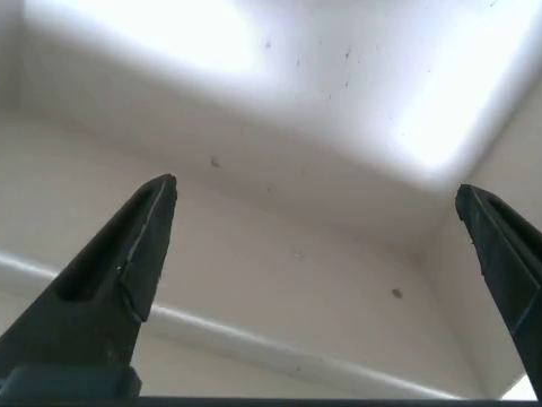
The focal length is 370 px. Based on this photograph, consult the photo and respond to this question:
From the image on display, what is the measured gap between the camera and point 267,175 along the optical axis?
29.4cm

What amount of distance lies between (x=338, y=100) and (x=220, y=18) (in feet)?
0.310

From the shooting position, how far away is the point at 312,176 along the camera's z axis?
29.1 cm

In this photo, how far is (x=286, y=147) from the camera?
0.925ft

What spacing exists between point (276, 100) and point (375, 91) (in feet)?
0.229

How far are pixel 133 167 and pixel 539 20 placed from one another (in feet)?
0.931

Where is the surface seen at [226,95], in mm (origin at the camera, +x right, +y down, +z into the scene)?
(-31, -77, 267)

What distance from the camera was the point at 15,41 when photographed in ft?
0.862

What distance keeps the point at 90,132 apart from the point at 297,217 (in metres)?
0.173

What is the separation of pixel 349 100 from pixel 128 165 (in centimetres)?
16.6

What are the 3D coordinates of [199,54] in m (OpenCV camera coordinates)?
(-0.048, -0.101, 0.255)

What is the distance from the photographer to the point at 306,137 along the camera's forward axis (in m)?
0.276

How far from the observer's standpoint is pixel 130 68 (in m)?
0.266

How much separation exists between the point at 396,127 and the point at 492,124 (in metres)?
0.067

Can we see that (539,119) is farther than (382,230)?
No

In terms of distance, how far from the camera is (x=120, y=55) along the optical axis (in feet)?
0.860

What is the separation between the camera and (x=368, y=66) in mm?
244

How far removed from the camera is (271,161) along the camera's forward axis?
11.36 inches

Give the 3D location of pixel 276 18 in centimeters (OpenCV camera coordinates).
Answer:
(0.4, -11.9, 23.6)
